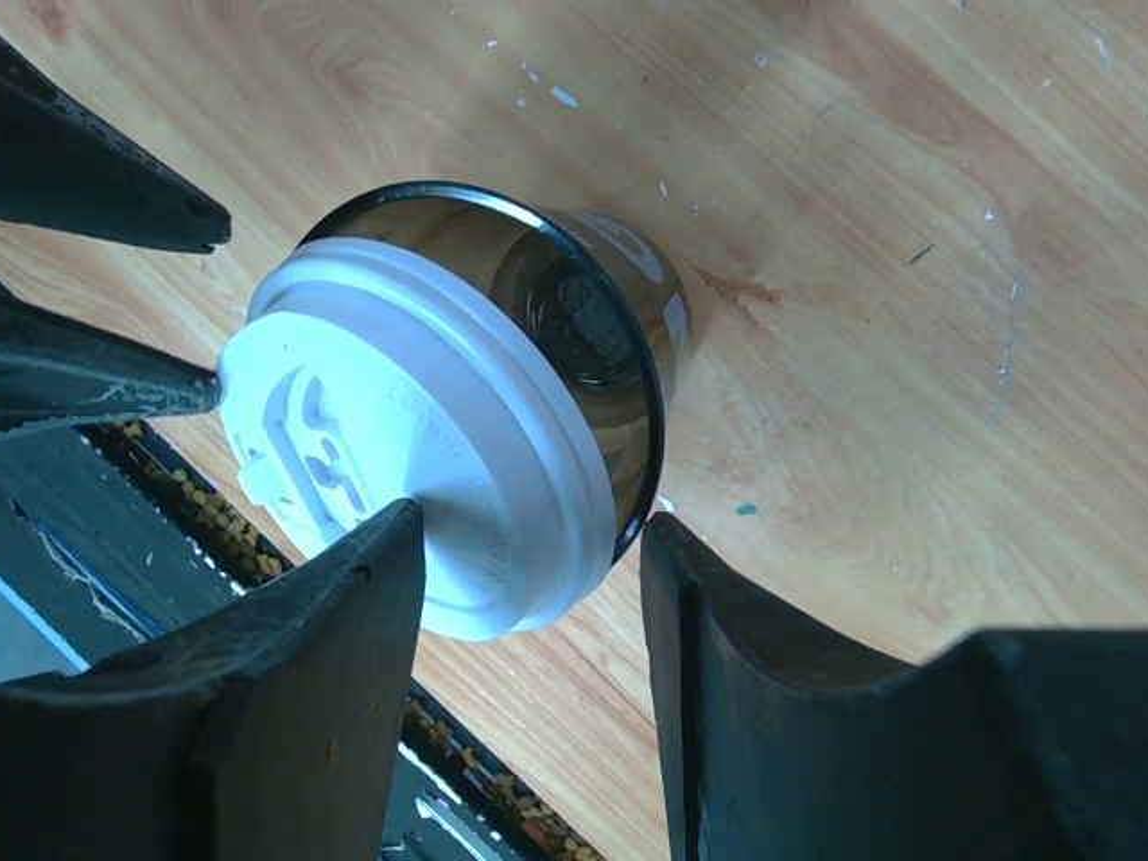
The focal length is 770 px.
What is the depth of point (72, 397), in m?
0.137
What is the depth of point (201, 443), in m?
0.314
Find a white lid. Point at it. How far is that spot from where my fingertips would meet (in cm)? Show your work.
Where the fingertips would meet: at (530, 519), depth ~ 14.9 cm
White lid: at (397, 399), depth ~ 13.0 cm
Forward = object depth - fingertip depth = 13.0 - 14.9 = -1.9 cm
Right of the fingertips ~ -2.2 cm
Down from the fingertips ~ -2.3 cm
Distance = sqrt(forward**2 + right**2 + down**2) = sqrt((-1.9)**2 + (-2.2)**2 + (-2.3)**2) = 3.7 cm
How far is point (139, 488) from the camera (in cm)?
33.9
